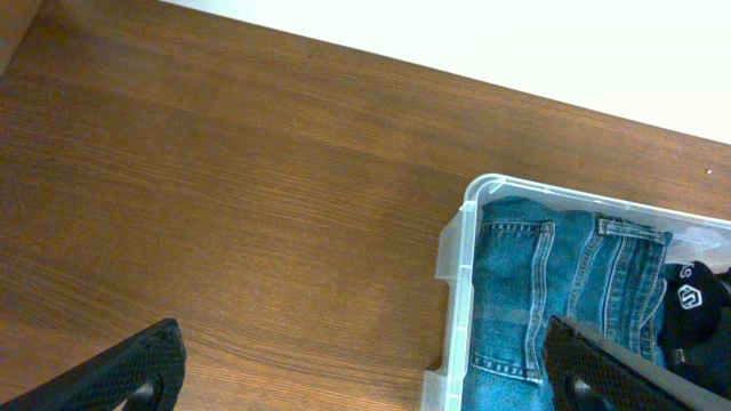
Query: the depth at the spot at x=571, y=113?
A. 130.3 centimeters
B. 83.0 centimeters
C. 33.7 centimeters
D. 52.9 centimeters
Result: D.
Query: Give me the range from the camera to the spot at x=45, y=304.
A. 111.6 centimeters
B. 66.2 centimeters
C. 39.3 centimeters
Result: C.
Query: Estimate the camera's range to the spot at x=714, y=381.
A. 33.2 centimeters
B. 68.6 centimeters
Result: A.
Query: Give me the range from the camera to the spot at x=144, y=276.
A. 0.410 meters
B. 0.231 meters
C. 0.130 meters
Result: A.
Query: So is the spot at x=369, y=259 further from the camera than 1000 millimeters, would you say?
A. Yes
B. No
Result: B.
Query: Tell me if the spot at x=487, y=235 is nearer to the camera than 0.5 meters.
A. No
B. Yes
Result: B.
